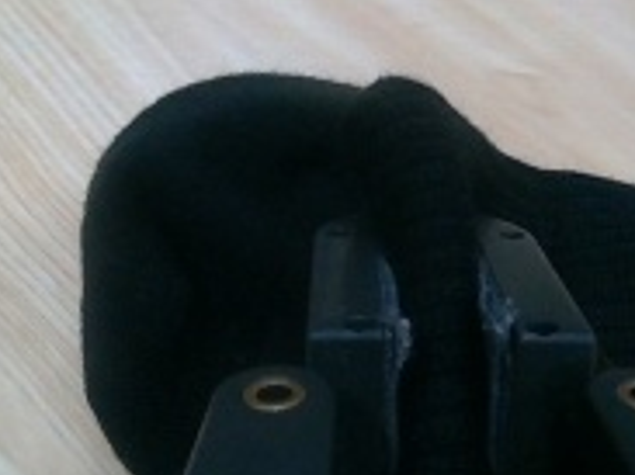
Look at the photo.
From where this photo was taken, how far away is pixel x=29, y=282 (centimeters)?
17.4 centimeters.

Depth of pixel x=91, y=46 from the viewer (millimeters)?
208 millimeters.

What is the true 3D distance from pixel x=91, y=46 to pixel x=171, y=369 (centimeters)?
13.1 centimeters.

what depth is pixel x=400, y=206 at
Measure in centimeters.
9.7 centimeters.

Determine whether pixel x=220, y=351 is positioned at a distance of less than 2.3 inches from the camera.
No.

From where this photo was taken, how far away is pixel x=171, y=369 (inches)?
4.1 inches.

